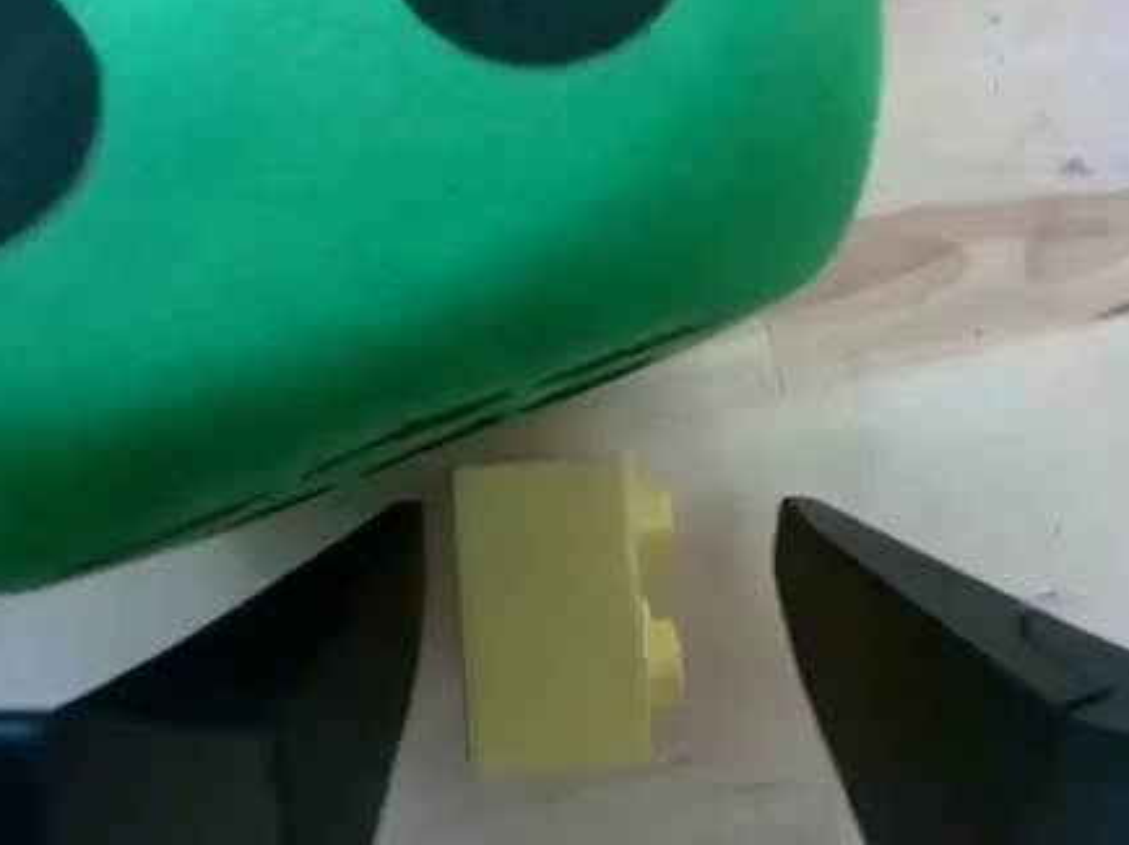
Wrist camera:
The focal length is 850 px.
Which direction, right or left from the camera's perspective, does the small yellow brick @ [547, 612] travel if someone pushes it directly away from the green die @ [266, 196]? Right
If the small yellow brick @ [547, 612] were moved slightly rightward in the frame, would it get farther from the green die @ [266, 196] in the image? Yes
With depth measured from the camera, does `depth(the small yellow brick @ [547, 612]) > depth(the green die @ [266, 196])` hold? Yes
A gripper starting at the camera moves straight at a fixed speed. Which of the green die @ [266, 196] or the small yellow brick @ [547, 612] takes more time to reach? The small yellow brick
